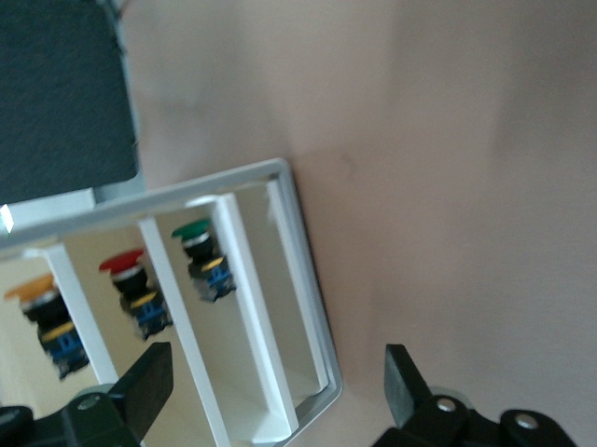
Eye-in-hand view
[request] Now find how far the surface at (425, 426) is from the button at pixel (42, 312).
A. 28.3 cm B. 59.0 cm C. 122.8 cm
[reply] A.
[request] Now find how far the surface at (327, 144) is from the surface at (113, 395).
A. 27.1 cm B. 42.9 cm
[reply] A.
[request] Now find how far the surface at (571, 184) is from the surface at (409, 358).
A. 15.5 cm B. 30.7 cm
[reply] A.
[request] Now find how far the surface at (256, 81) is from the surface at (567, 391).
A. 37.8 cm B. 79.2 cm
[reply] A.
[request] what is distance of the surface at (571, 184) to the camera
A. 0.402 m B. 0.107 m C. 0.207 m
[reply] C.
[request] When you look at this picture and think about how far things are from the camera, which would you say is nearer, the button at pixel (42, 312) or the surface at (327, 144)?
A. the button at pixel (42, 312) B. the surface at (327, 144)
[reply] A.
